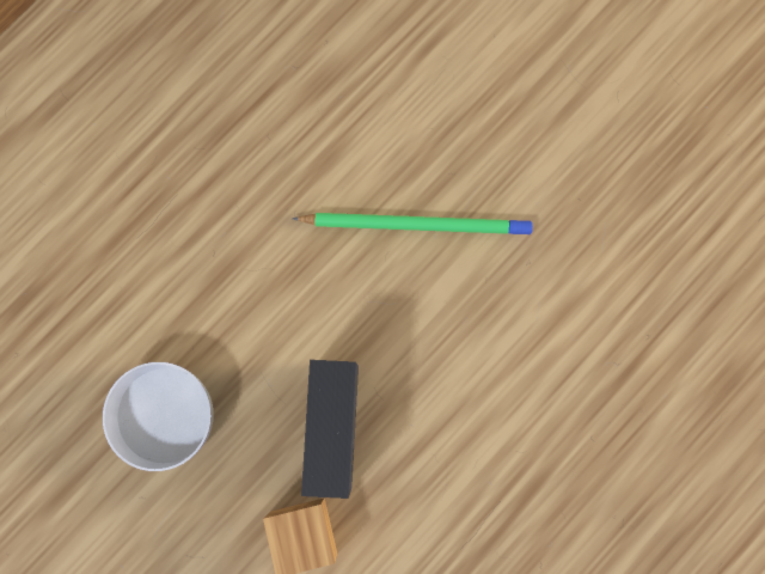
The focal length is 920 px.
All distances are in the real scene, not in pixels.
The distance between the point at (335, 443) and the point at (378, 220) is 137 mm.
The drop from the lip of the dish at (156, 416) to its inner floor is 19 mm.
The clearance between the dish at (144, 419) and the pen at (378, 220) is 107 mm.
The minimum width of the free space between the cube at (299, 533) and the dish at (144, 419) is 52 mm.
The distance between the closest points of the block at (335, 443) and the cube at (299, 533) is 6 mm.
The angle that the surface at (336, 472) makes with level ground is 0 deg.
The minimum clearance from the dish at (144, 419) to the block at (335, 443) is 55 mm.
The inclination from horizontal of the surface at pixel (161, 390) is 0 deg.
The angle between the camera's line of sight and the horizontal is 83 deg.
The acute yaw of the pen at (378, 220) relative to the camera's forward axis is 90 deg.
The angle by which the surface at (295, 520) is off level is 0 deg.
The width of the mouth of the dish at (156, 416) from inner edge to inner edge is 57 mm.
